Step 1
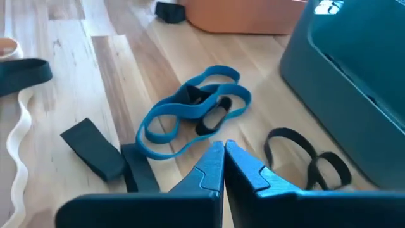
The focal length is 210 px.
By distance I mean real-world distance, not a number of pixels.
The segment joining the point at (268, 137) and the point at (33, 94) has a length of 0.248 meters.
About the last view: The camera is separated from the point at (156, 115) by 0.204 meters.
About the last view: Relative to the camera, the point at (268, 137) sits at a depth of 0.233 meters.
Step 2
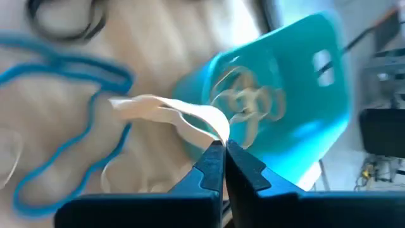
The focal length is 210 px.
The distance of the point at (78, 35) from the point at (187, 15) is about 0.147 meters.
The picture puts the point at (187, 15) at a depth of 0.295 meters.
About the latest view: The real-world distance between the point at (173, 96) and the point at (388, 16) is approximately 4.650 meters.
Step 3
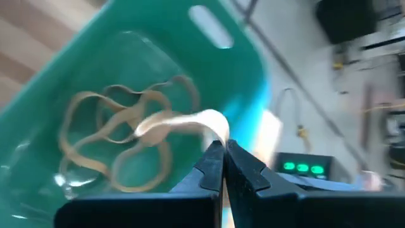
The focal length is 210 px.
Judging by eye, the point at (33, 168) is 0.189 meters from the camera.
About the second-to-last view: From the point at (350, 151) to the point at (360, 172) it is 0.512 meters.
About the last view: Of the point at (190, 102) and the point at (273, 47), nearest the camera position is the point at (190, 102).
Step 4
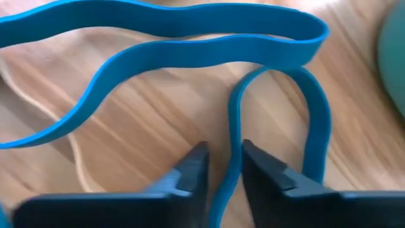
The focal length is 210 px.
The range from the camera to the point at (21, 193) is 0.089 meters.
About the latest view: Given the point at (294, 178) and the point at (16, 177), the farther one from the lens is the point at (16, 177).
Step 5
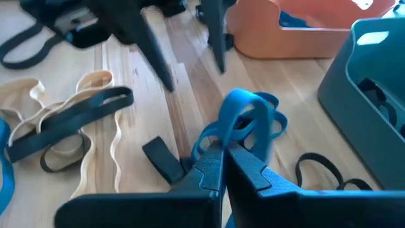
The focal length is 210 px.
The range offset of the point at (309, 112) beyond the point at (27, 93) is 0.054 meters.
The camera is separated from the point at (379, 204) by 0.034 meters.
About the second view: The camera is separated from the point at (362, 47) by 2.854 meters.
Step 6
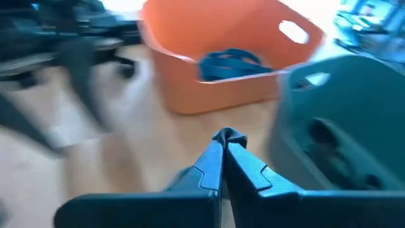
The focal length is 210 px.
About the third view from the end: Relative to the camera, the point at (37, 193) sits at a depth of 0.090 meters.
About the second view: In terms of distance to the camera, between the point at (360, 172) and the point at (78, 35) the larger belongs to the point at (360, 172).
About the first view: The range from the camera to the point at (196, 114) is 0.210 meters.
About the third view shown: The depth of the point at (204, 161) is 0.077 meters.
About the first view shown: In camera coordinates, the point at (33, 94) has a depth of 0.202 meters.
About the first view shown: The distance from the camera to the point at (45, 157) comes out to 0.172 meters.
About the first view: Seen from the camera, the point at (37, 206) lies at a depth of 0.151 meters.
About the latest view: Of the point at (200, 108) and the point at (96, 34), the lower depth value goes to the point at (96, 34).
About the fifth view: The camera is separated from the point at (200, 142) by 0.273 meters.
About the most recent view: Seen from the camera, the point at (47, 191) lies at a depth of 0.226 meters.
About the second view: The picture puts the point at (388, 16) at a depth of 3.384 meters.
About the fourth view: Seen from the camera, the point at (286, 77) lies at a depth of 0.118 meters.
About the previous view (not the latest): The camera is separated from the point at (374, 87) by 0.354 meters.
